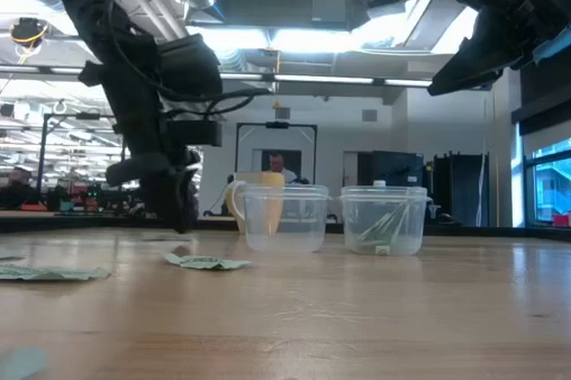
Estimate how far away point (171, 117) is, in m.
0.457
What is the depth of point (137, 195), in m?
0.414
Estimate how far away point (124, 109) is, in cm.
41.6
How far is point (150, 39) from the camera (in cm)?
41.5
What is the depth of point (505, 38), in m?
0.334
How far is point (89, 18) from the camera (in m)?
0.400
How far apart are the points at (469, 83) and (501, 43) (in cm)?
6.1
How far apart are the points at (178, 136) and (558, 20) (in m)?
0.378
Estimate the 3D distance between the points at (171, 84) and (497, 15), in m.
0.349
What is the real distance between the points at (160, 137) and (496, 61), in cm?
36.4
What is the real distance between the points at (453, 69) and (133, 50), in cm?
37.3
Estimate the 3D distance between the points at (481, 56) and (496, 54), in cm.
1.3
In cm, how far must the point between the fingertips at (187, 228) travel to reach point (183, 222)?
2.6
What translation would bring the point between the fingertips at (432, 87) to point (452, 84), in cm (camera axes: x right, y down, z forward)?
2.6, -0.6, 1.2
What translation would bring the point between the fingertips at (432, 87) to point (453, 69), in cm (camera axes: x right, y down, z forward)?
1.2, -1.1, -2.6
